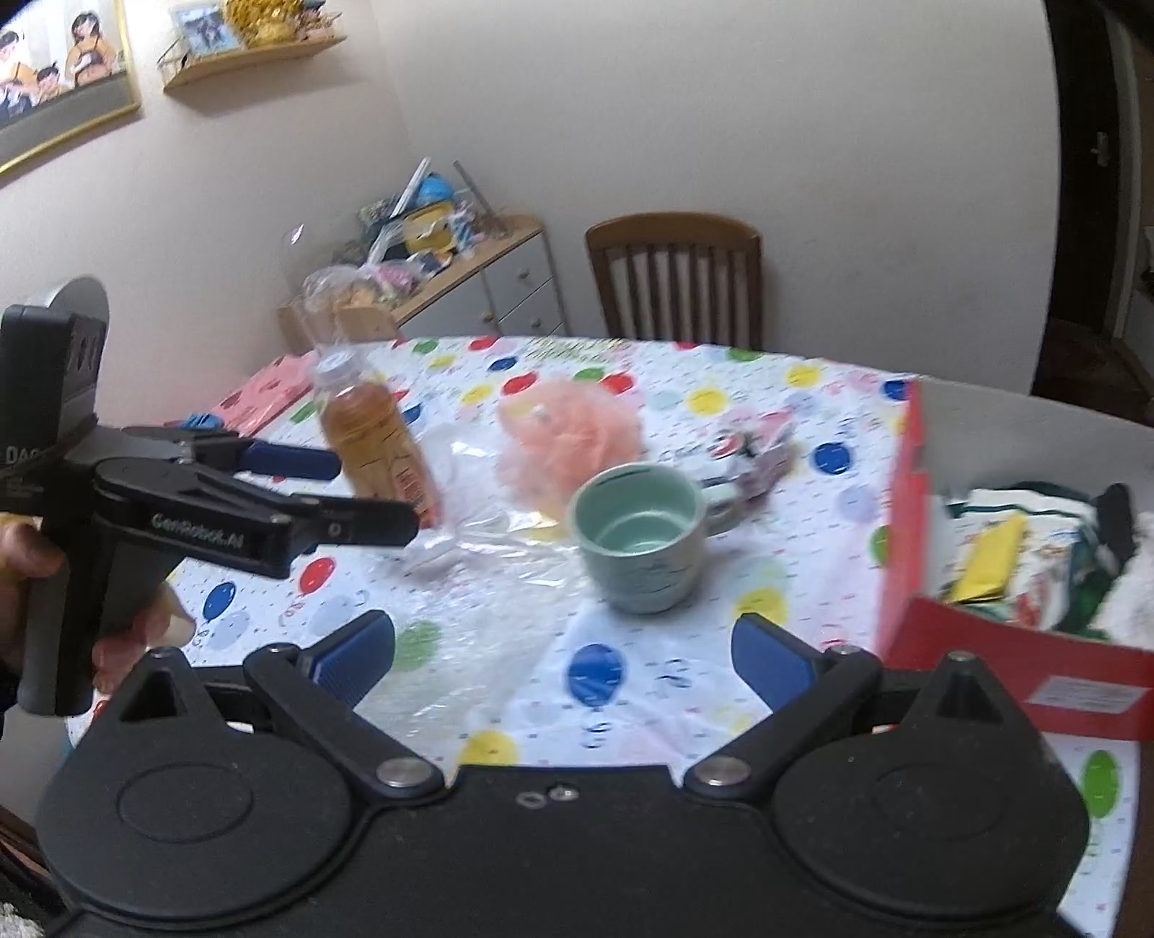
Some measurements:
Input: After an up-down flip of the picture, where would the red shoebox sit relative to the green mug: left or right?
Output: right
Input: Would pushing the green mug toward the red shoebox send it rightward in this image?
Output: yes
